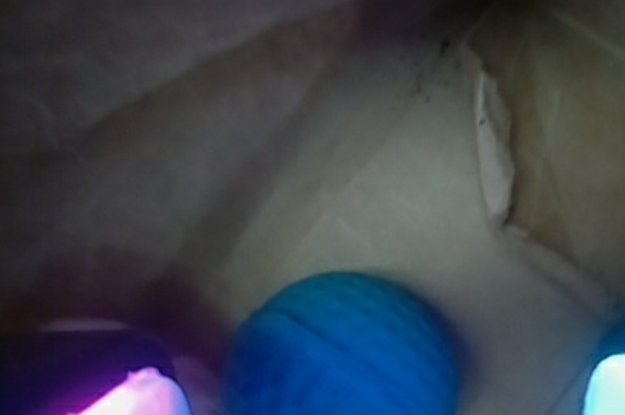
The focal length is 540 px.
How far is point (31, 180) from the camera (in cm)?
9.2
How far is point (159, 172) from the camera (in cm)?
11.1
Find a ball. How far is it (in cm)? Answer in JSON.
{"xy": [341, 389], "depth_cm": 8.2}
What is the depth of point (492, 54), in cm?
11.6
